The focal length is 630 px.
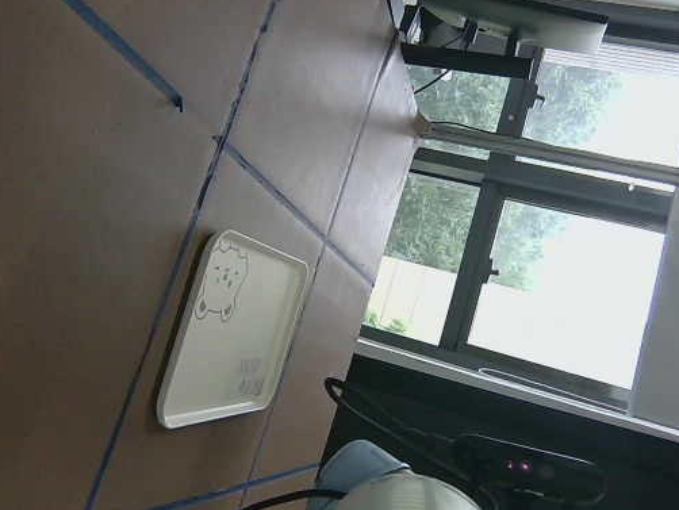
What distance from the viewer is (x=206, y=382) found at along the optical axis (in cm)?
74.7

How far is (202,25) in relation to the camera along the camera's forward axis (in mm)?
574

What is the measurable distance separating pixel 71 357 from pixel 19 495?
11.0cm

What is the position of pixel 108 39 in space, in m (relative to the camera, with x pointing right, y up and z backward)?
(-0.171, 0.159, -0.469)

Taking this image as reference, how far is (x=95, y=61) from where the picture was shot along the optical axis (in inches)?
18.24

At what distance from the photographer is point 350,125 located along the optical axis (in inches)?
39.87

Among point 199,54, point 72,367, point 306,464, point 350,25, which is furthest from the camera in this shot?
point 306,464

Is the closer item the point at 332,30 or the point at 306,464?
the point at 332,30

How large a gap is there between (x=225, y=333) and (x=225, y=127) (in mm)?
253

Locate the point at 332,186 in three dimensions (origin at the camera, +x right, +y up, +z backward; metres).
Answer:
(-0.012, 0.110, -0.998)

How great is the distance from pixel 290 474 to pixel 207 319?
547 millimetres

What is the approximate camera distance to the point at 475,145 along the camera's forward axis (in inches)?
55.56

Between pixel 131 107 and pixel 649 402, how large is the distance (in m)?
2.25

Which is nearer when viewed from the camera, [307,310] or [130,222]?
[130,222]

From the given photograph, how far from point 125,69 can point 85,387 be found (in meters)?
0.27

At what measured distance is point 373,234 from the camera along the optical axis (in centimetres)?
130.8

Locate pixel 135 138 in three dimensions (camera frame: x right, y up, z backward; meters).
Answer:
(-0.168, 0.096, -0.526)

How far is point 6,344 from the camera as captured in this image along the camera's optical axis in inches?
17.68

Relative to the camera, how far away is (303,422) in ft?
3.80

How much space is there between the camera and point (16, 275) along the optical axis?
0.44 m

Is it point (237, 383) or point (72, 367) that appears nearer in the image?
point (72, 367)

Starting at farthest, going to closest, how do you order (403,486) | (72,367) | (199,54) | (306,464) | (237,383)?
(306,464) → (237,383) → (199,54) → (72,367) → (403,486)

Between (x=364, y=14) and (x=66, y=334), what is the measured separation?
2.194 ft
